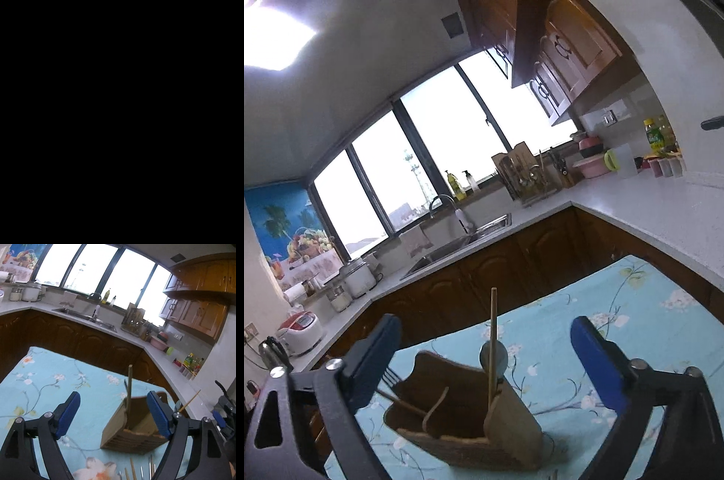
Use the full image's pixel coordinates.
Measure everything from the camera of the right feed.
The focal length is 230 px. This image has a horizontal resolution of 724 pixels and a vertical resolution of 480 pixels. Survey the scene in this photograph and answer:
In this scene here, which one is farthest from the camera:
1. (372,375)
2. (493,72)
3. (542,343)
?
(493,72)

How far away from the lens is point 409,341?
1389 mm

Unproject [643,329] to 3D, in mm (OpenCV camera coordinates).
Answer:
(238, 129, 256)

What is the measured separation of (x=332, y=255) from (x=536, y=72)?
228.7 centimetres

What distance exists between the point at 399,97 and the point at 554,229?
1708 millimetres

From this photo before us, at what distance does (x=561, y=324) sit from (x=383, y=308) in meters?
1.305

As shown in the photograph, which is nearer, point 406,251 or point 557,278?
point 557,278

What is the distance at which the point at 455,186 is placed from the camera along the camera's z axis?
1650 mm

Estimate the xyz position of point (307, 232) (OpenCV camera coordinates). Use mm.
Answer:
(-1640, -91, 1641)

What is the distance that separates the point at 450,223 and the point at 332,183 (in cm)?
134.1

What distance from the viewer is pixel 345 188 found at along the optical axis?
1.869 m

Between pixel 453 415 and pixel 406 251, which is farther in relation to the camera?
pixel 406 251

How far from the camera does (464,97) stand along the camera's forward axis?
159.5 cm

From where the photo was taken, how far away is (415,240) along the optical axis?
70.71 inches

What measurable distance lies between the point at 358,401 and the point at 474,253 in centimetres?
113.5

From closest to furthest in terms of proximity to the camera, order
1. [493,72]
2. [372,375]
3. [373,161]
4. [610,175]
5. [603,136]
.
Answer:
[372,375]
[610,175]
[603,136]
[493,72]
[373,161]

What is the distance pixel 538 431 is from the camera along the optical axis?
7.34 inches

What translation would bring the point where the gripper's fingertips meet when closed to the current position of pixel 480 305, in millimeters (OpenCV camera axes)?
(-20, 329, 1138)

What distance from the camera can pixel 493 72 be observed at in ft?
4.963

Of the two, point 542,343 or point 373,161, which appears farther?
point 373,161

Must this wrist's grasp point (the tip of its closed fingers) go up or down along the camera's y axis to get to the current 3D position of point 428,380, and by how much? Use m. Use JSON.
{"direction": "down", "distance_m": 0.098}

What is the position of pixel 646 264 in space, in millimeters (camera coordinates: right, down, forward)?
(338, 46, 383)

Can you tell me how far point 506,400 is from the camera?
0.163 metres

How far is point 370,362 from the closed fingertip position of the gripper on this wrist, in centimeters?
7.1

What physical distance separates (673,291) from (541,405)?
277mm

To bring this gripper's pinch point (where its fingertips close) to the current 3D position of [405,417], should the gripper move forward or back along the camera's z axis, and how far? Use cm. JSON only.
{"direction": "forward", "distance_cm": 5.5}

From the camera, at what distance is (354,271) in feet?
5.078
